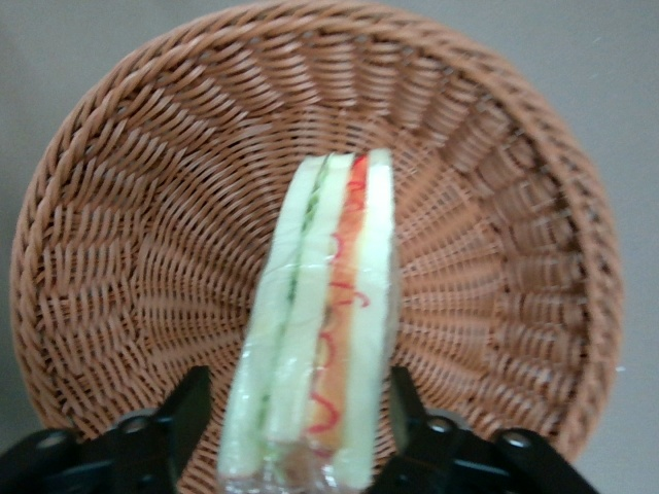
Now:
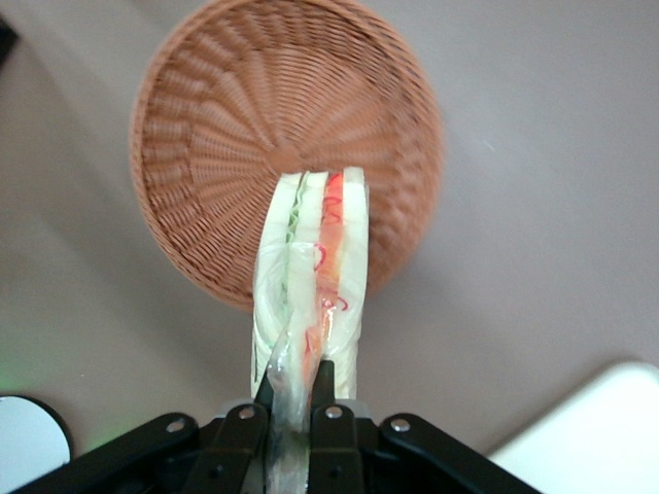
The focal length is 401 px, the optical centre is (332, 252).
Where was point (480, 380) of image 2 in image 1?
out of view
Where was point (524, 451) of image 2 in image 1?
out of view
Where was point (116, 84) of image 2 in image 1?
[42, 62]
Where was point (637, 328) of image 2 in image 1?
out of view
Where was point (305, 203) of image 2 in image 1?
moved
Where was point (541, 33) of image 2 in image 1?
out of view
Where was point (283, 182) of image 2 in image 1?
moved
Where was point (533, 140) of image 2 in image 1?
out of view
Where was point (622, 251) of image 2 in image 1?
out of view
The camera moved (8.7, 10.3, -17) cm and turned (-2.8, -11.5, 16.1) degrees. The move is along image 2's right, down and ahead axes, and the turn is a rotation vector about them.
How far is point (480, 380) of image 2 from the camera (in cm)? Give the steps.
In image 1: out of view, so can't triangulate
Depth ≈ 42.4 cm
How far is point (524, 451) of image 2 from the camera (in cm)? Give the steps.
In image 1: out of view, so can't triangulate
Depth ≈ 42.7 cm
